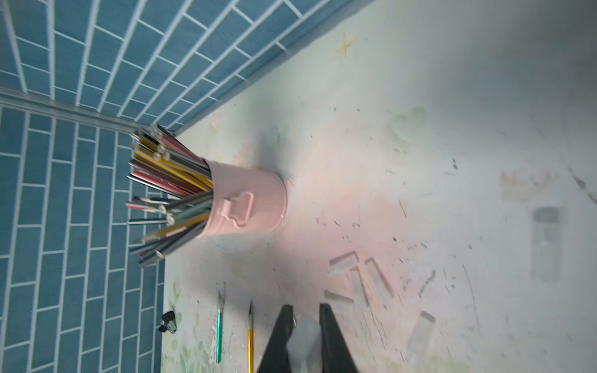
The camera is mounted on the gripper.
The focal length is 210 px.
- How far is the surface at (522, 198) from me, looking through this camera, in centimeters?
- 16.1 centimeters
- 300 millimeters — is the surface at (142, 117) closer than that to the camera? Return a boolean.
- false
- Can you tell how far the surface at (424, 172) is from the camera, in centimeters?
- 20.5 centimeters
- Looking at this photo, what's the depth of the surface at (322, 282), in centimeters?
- 27.3 centimeters
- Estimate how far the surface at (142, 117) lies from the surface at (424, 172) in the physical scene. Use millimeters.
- 721 millimeters
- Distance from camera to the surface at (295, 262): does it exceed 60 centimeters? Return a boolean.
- false
